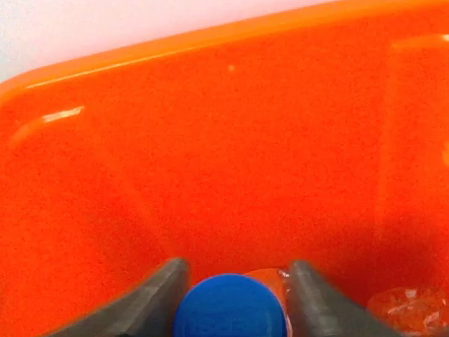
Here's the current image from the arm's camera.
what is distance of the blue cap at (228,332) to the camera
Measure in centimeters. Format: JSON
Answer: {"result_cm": 10.7}
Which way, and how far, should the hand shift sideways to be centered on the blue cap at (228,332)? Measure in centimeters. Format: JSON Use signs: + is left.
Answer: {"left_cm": 0.1}
